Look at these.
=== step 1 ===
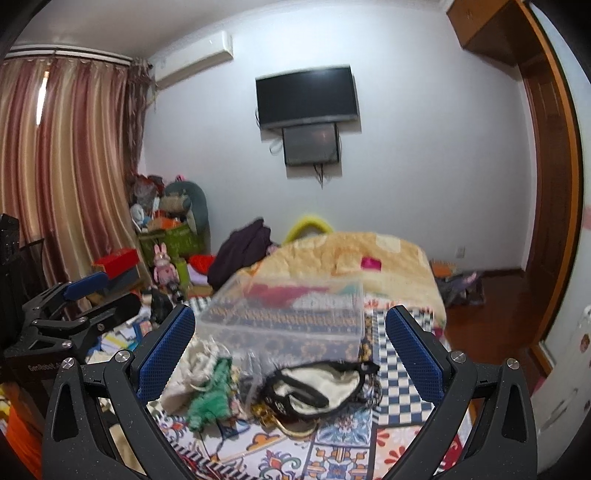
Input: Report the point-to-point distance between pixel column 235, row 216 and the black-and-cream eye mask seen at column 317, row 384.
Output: 177.7 centimetres
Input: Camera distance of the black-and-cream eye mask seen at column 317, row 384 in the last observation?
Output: 25.9 centimetres
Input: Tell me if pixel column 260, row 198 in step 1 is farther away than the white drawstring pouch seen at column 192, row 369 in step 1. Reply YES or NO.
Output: YES
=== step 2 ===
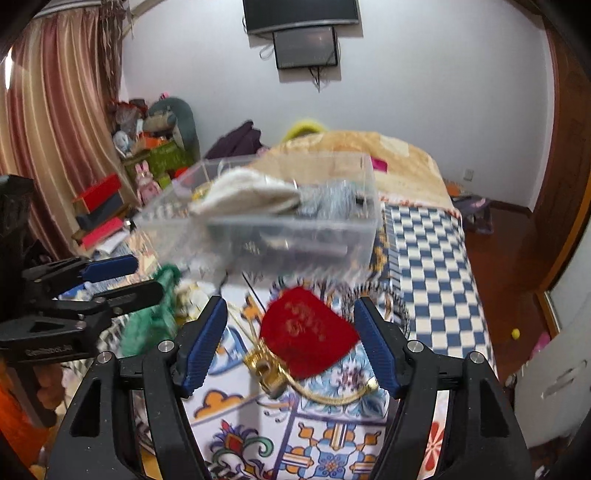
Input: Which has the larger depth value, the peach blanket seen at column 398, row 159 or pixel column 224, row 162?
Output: the peach blanket seen at column 398, row 159
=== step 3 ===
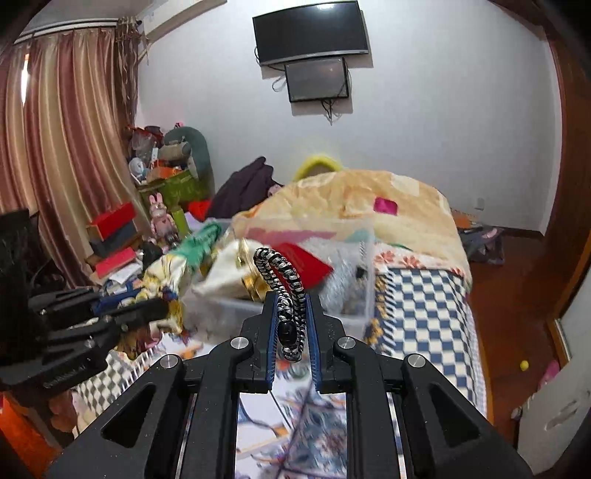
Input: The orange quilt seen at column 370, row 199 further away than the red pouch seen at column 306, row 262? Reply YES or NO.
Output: YES
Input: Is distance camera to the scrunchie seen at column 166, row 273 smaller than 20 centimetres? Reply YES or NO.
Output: YES
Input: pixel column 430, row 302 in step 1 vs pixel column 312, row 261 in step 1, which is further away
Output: pixel column 312, row 261 in step 1
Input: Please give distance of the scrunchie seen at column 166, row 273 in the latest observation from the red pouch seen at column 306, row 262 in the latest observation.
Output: 14.0 centimetres
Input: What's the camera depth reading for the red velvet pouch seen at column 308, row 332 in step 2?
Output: 16.0 centimetres
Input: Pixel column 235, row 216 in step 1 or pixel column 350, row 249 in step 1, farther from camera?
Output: pixel column 235, row 216 in step 1
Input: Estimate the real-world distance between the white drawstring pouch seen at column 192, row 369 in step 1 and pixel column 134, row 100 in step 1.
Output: 252.7 centimetres
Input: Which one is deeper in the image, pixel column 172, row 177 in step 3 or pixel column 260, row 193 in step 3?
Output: pixel column 172, row 177 in step 3
